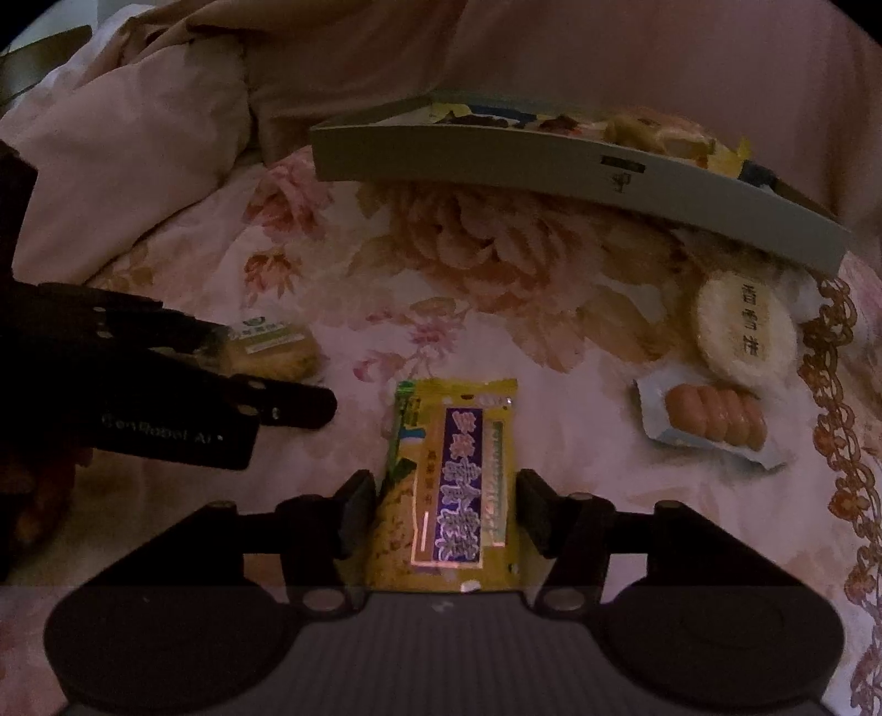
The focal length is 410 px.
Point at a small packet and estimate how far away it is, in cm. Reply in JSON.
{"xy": [445, 533], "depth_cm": 12.3}
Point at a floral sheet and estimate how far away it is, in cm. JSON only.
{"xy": [565, 297], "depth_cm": 23.6}
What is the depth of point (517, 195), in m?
0.23
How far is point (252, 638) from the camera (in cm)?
4.1
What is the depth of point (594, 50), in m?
0.34
